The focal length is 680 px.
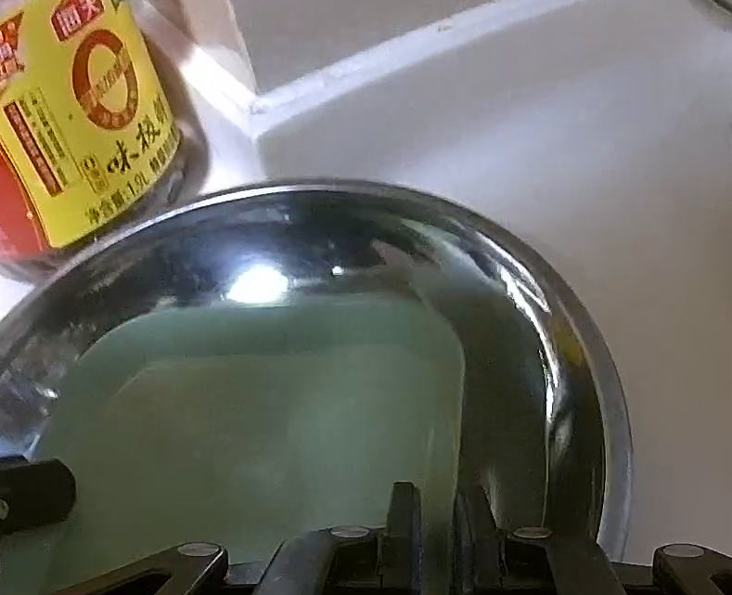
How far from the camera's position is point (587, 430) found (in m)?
0.158

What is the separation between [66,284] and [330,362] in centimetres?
10.6

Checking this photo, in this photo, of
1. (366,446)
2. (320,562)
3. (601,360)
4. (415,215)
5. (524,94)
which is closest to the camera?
(320,562)

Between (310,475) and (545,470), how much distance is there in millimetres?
67

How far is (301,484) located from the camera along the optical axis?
186mm

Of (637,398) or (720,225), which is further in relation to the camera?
(720,225)

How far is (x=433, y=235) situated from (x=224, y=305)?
78 millimetres

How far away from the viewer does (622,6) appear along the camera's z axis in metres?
0.292

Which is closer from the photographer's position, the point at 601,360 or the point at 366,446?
the point at 601,360

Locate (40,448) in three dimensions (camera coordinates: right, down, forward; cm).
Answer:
(-11.2, 5.0, 21.5)

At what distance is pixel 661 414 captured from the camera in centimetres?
19.5

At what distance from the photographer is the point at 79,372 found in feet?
0.764

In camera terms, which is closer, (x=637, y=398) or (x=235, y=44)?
(x=637, y=398)

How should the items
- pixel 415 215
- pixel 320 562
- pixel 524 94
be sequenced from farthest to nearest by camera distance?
pixel 524 94
pixel 415 215
pixel 320 562

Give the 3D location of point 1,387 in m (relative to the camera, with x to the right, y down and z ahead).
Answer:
(-0.130, 0.030, 0.220)

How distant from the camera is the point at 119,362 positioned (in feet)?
0.773

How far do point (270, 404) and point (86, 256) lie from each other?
0.094 meters

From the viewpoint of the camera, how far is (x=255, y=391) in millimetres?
221

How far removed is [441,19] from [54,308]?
7.41 inches

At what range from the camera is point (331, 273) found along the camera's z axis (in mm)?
232

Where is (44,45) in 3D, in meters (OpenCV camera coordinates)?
(-0.122, -0.095, 0.227)

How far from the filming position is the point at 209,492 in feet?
0.621

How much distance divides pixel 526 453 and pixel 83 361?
158mm
